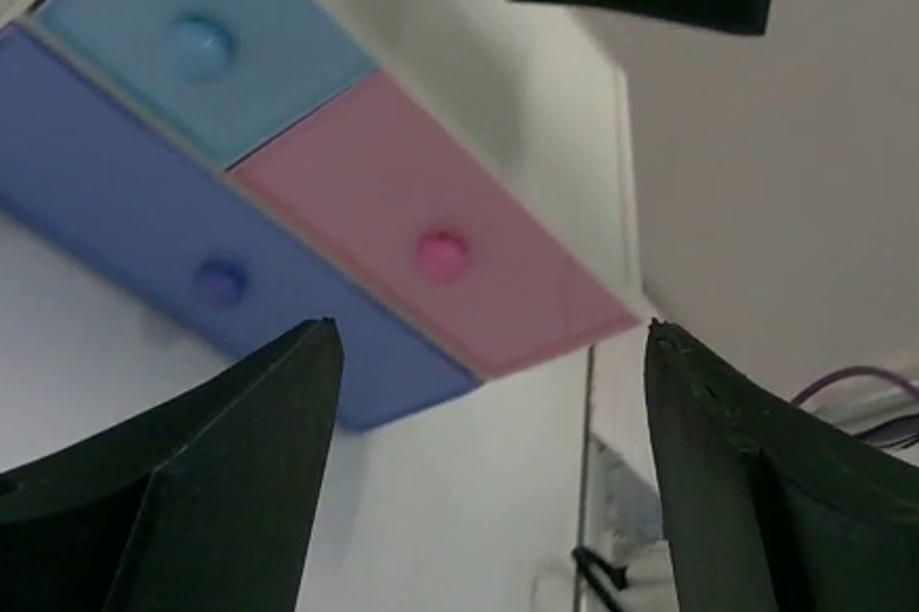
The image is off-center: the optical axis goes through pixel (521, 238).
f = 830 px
Provide the 3D position vector of the round knob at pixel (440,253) in the camera's frame, axes x right, y down, z forward, in cm.
Answer: (-3.0, 0.5, 30.5)
